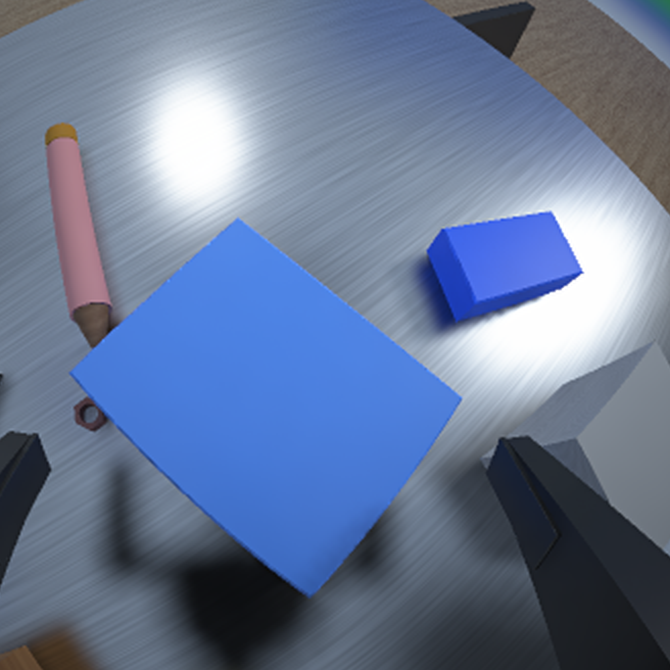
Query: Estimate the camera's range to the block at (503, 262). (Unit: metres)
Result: 0.155
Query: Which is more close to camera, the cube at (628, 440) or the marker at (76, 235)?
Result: cube
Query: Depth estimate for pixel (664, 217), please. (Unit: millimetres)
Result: 222
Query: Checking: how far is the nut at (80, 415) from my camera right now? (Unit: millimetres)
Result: 120
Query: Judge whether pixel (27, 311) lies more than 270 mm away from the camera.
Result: no
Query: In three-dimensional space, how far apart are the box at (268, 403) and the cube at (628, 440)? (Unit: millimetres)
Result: 101
